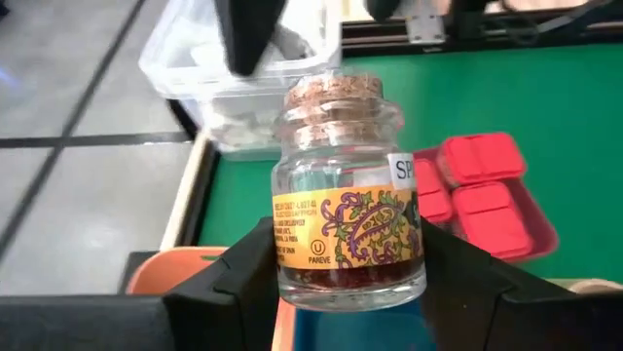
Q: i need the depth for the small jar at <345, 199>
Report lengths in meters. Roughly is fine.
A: 0.08 m
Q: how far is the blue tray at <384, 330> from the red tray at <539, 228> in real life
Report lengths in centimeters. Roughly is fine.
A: 17 cm
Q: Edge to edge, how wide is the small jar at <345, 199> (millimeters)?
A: 38 mm
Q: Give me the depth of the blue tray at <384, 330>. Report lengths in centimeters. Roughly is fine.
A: 32 cm
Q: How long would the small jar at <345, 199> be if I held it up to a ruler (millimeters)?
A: 63 mm
